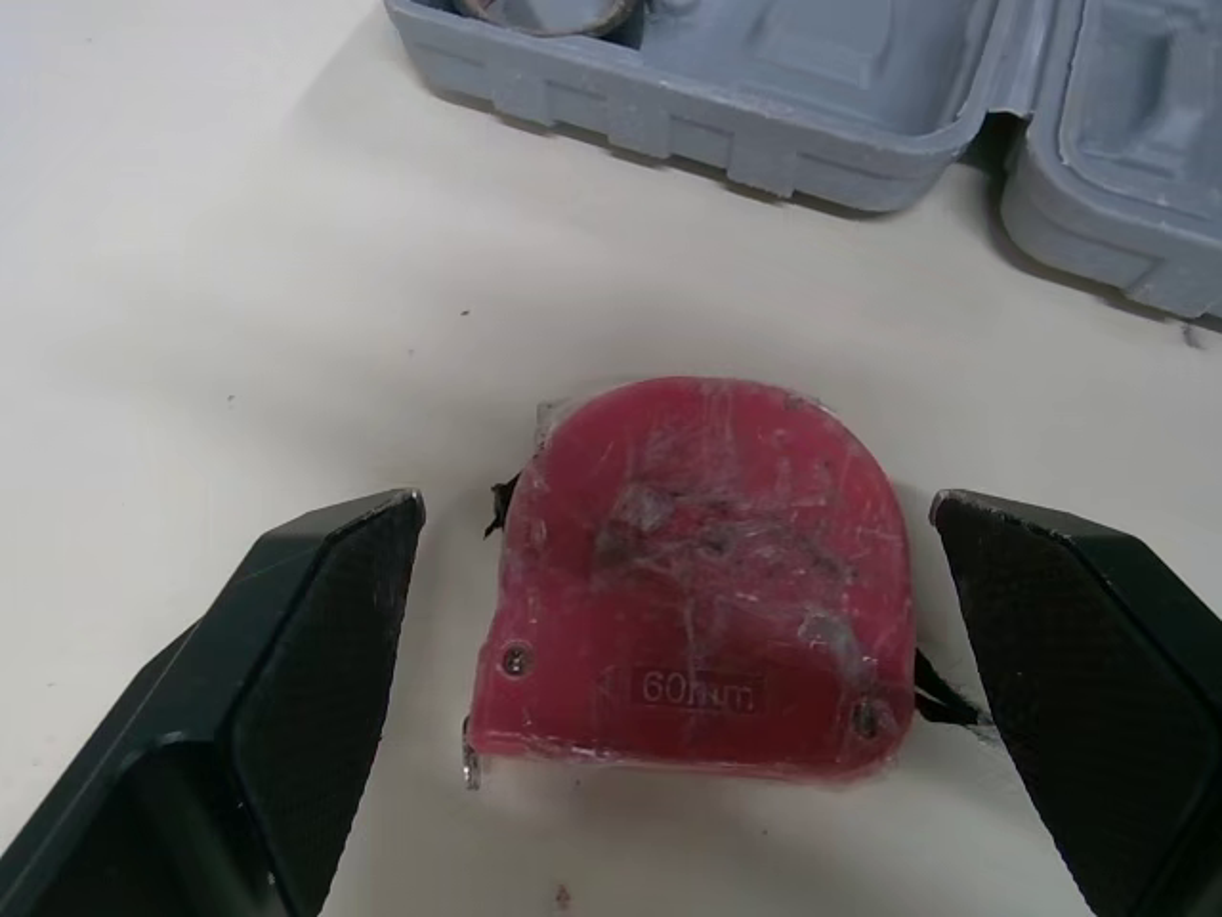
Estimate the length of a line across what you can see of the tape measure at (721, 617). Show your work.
True size ≈ 5.2 cm
Edge pixels: (717, 380), (725, 771)
Size in pixels = √((725 - 717)² + (771 - 380)²) = 391 px
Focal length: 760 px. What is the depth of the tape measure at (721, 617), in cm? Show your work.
Depth = focal length × true size / size in pixels = 760 × 5.2 / 391 = 10.1 cm
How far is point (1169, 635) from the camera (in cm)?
6.3
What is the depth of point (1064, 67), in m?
0.13
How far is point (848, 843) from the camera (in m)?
0.09
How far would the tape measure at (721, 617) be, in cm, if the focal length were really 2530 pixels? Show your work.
Depth = focal length × true size / size in pixels = 2530 × 5.2 / 391 = 33.6 cm
